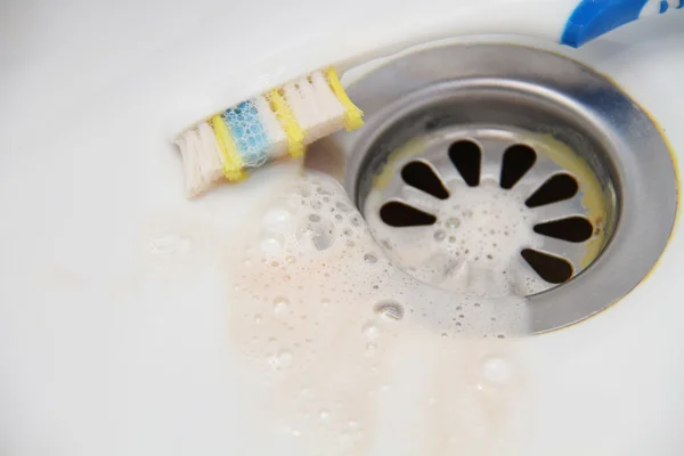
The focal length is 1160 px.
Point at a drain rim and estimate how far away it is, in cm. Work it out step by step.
Position in the image: (576, 98)
Edge pixels: (401, 57), (668, 238)
Size in pixels = sqrt((668 - 401)**2 + (238 - 57)**2) = 323 px
Actual size ~ 5.5 cm
Distance from the camera = focal length * actual size / size in pixels = 1160 * 5.5 / 323 = 19.8 cm
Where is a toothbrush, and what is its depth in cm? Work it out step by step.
Position in the image: (265, 129)
Edge pixels: (185, 165), (344, 92)
Size in pixels = sqrt((344 - 185)**2 + (165 - 92)**2) = 175 px
Actual size ~ 2.9 cm
Distance from the camera = focal length * actual size / size in pixels = 1160 * 2.9 / 175 = 19.2 cm
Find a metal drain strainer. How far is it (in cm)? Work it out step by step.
Position in the image: (511, 178)
Edge pixels: (350, 92), (668, 236)
Size in pixels = sqrt((668 - 350)**2 + (236 - 92)**2) = 349 px
Actual size ~ 6.1 cm
Distance from the camera = focal length * actual size / size in pixels = 1160 * 6.1 / 349 = 20.3 cm
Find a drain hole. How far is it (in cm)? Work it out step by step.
Position in the image: (567, 229)
Edge pixels: (535, 228), (593, 229)
Size in pixels = sqrt((593 - 535)**2 + (229 - 228)**2) = 58 px
Actual size ~ 1.0 cm
Distance from the camera = focal length * actual size / size in pixels = 1160 * 1.0 / 58 = 20.0 cm
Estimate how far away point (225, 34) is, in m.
0.20
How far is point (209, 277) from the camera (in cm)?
18.0
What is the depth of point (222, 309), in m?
0.18
